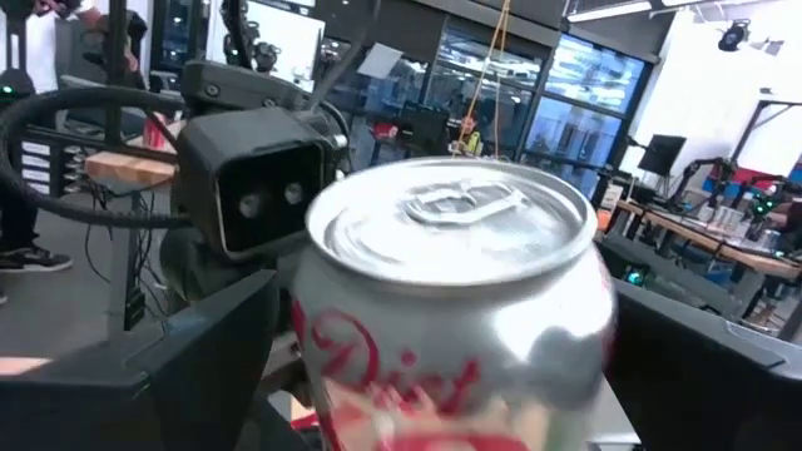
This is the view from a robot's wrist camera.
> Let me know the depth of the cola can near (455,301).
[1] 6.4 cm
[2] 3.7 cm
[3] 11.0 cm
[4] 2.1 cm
1
